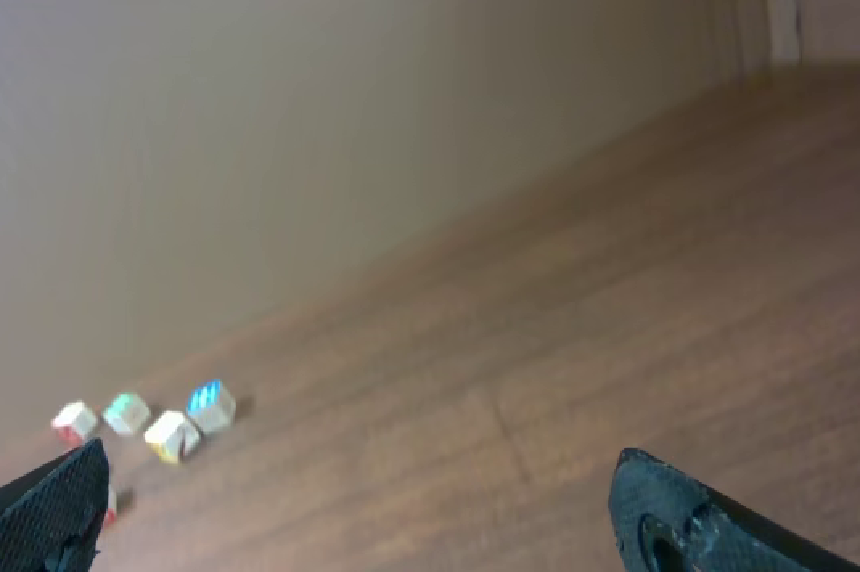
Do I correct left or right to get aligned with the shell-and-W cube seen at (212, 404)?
left
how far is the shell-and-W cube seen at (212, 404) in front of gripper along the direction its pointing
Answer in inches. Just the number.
12.0
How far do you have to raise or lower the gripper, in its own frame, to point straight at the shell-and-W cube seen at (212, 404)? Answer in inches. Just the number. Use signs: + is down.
8.7
